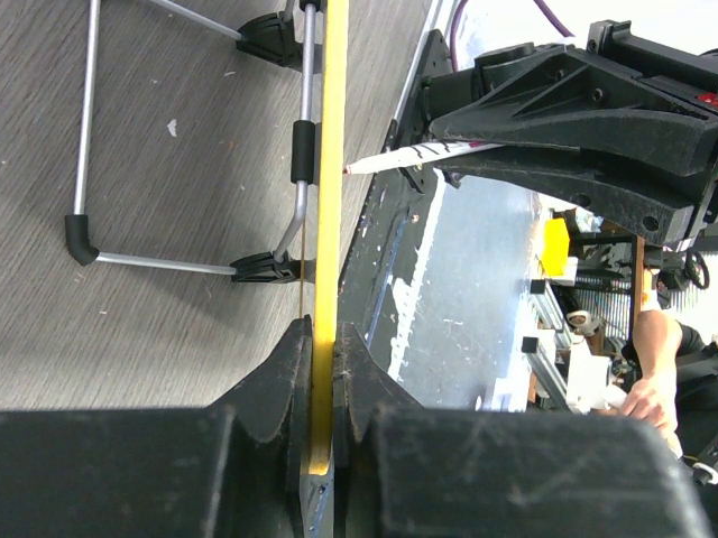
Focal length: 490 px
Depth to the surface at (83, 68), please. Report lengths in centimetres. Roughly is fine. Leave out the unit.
24
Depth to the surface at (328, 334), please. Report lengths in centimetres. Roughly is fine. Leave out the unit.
12
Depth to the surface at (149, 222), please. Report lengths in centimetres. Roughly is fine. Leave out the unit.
27
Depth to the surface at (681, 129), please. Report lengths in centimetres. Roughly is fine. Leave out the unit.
20
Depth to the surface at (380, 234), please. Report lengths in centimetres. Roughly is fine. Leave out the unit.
48
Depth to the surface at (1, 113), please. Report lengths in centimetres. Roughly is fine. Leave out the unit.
21
